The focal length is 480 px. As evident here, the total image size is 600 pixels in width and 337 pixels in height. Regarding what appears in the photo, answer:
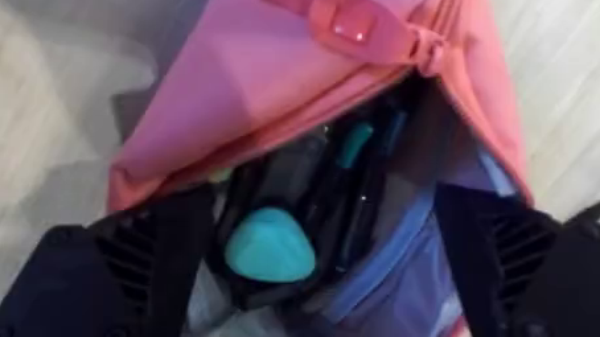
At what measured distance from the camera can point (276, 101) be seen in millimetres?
180

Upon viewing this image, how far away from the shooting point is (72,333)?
0.11 m

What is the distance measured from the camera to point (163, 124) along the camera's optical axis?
0.19m

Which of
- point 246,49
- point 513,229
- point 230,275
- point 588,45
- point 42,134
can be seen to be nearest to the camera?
point 513,229

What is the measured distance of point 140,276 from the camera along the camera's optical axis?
0.445ft

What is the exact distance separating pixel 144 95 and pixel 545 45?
8.41 inches

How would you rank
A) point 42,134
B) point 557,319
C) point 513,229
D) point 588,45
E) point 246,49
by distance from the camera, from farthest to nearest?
point 588,45, point 42,134, point 246,49, point 513,229, point 557,319

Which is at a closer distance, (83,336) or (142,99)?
(83,336)

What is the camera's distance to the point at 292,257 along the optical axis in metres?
0.22

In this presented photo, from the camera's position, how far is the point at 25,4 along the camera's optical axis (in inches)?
7.17

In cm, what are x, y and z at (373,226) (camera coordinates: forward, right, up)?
(23.2, 3.5, -2.8)

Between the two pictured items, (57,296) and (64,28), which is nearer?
(57,296)

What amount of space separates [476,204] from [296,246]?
9.0 centimetres

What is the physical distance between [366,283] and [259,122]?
95 millimetres

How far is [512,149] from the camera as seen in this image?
188mm

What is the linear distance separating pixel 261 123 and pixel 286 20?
3.9cm

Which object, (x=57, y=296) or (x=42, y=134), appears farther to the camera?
(x=42, y=134)

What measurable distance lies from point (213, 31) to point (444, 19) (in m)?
0.09

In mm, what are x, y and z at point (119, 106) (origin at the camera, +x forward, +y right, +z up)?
(209, -76, 26)

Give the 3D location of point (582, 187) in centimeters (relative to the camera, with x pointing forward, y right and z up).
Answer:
(32.8, 19.6, -1.3)

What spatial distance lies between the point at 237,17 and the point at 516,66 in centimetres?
16.5

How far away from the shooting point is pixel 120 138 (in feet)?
0.71

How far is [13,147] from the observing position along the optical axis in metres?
0.20
